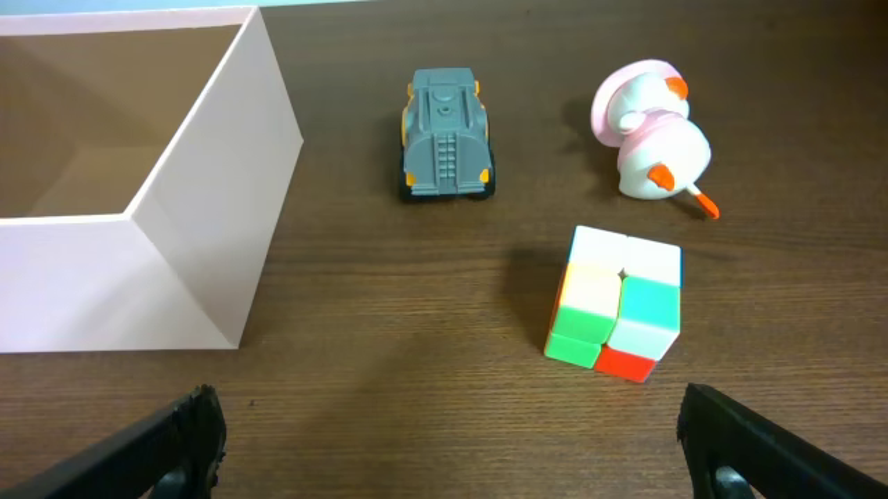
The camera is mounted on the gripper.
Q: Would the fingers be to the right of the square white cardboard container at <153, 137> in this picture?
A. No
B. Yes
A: B
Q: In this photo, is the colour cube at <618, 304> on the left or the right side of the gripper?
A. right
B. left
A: A
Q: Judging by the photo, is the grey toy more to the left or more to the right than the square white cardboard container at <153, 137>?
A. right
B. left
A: A
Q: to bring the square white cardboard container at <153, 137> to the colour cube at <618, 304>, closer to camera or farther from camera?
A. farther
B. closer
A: B
